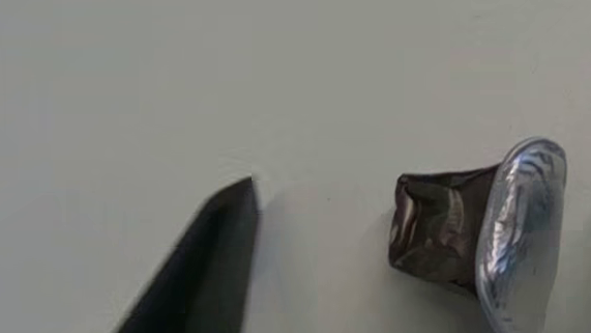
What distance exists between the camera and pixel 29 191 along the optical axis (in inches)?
6.31

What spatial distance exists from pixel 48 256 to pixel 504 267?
10.2cm

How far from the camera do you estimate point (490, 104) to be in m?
0.14

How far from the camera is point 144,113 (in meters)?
0.16

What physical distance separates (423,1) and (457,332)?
0.237 feet

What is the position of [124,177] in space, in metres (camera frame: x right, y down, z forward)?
(-0.037, 0.003, 0.156)

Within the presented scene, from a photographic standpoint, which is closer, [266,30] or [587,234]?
[587,234]

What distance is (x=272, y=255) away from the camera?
0.468 feet

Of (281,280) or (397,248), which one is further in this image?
(281,280)

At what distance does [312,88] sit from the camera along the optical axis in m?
0.15

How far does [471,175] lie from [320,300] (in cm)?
4.5

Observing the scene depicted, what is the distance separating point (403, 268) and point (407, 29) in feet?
0.19

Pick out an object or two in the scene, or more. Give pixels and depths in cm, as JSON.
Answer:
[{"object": "coffee capsule", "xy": [486, 239], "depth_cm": 10.4}]

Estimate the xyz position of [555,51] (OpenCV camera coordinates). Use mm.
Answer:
(55, -25, 139)

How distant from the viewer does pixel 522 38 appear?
0.14 metres

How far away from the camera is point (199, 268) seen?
0.10 metres

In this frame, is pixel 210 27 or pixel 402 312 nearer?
pixel 402 312

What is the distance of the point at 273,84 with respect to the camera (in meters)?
0.15
